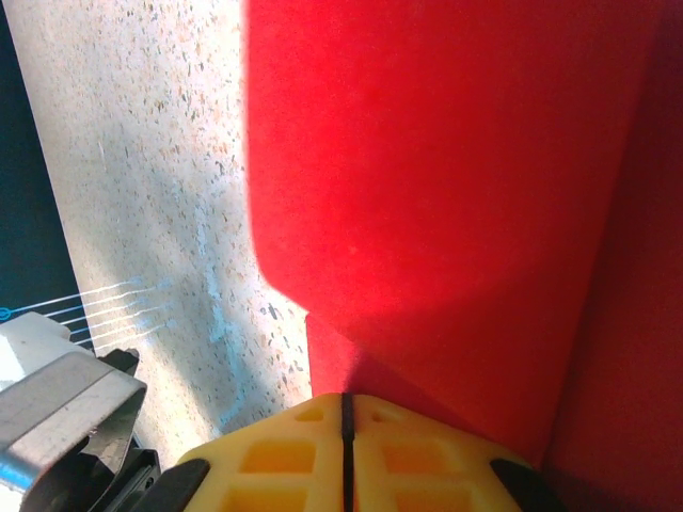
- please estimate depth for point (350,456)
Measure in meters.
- roughly 0.069 meters
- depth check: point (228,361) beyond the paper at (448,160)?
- yep
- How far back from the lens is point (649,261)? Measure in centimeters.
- roughly 4.6 centimeters
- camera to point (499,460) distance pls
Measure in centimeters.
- roughly 6.1 centimeters
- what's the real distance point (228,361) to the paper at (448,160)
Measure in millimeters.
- roughly 126 millimeters
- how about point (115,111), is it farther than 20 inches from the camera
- nope
